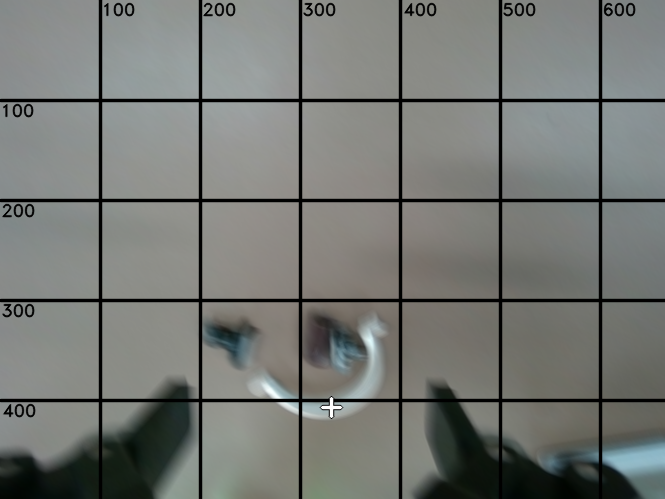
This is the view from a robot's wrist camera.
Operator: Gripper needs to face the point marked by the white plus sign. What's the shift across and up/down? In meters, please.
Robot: 0.003 right / 0.181 down
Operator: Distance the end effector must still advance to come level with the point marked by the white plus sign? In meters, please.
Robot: 0.373
